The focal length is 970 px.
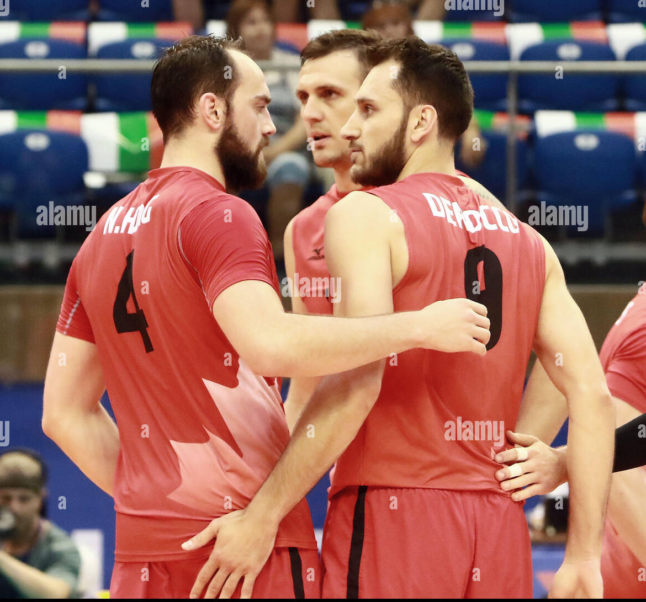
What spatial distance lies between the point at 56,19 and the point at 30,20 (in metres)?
0.19

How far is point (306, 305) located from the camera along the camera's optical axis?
296cm

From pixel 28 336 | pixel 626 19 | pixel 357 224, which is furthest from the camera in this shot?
pixel 626 19

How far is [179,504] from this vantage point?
1985mm

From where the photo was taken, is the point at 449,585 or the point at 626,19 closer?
the point at 449,585

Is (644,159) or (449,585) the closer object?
(449,585)

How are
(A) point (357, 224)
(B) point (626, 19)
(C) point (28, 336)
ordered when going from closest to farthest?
(A) point (357, 224), (C) point (28, 336), (B) point (626, 19)

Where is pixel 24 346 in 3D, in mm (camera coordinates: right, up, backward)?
(-1393, -214, -4516)

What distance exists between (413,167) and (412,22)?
4.02 metres

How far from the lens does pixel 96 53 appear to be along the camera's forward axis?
5989 mm

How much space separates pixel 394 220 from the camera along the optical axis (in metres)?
1.97

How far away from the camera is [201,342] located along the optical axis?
2008 mm

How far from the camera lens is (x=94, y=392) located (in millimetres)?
2268

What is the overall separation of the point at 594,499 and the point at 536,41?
15.4ft

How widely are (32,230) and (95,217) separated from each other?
0.31 meters

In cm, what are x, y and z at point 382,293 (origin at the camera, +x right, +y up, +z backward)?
(12, 2, -191)

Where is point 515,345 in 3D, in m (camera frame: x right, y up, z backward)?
(0.41, -0.10, -2.10)

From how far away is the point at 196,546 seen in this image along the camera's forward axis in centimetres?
194

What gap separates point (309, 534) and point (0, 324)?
292 centimetres

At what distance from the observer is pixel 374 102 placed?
219 centimetres

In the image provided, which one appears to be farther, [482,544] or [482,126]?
[482,126]

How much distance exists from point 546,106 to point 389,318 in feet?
12.4

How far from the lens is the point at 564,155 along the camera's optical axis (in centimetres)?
499
